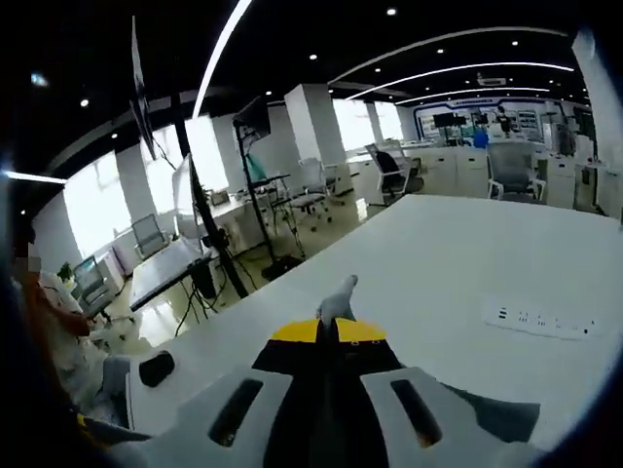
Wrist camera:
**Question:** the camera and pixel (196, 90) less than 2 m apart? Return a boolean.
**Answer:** false

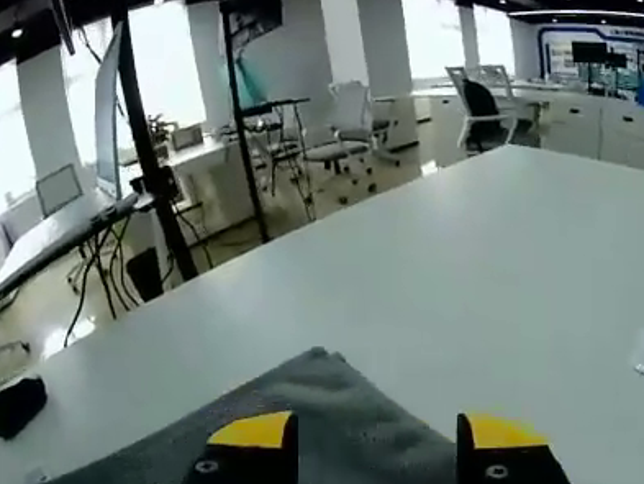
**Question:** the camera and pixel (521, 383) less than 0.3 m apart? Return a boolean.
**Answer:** true

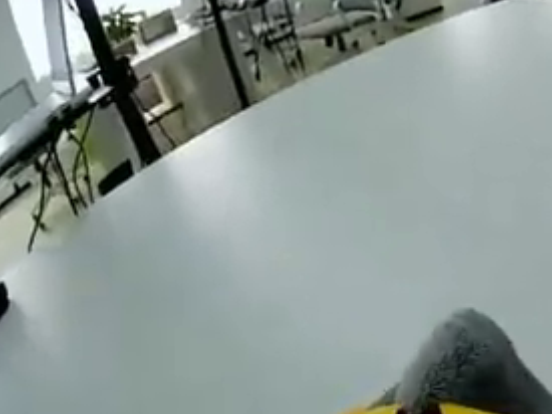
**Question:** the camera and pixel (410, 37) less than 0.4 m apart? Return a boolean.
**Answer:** false

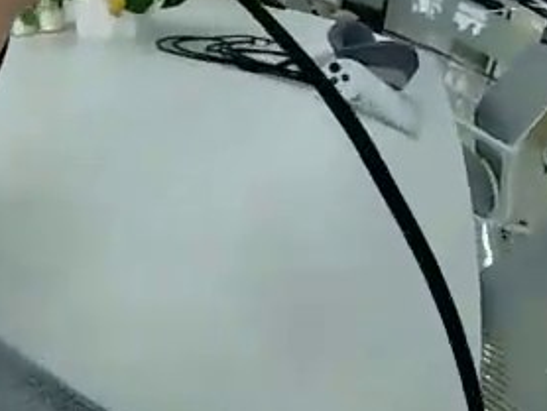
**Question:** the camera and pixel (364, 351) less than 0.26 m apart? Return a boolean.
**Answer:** true

